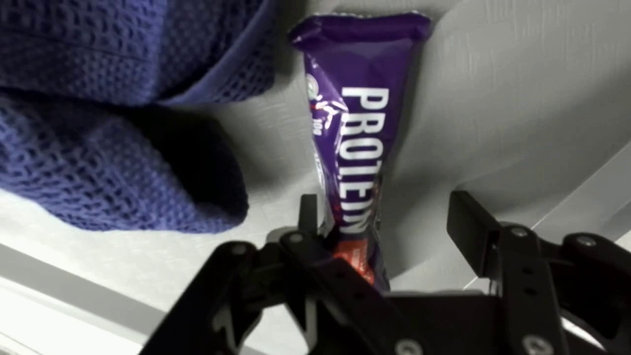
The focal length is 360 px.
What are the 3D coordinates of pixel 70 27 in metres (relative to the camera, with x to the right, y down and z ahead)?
(-0.079, -0.046, 0.115)

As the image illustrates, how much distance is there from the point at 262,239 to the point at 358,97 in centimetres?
10.3

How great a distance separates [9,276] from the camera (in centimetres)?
21.6

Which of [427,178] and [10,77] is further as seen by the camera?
[427,178]

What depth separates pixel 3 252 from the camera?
0.719 ft

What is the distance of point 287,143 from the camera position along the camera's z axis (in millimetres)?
164

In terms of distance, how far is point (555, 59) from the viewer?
0.135 meters

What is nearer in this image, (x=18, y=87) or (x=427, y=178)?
(x=18, y=87)

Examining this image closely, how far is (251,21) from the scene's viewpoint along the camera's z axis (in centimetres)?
11.3

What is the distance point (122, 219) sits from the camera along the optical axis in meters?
0.124

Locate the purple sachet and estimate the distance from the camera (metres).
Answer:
(362,133), 0.131 metres

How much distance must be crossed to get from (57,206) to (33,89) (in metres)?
0.039

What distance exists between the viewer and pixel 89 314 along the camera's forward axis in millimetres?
223

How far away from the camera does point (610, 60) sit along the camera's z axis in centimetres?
13.3

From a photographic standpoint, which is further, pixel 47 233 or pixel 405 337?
pixel 47 233

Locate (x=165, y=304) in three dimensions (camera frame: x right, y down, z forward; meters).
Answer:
(-0.099, 0.085, 0.233)

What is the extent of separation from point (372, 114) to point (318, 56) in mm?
27

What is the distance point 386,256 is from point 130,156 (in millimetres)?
133
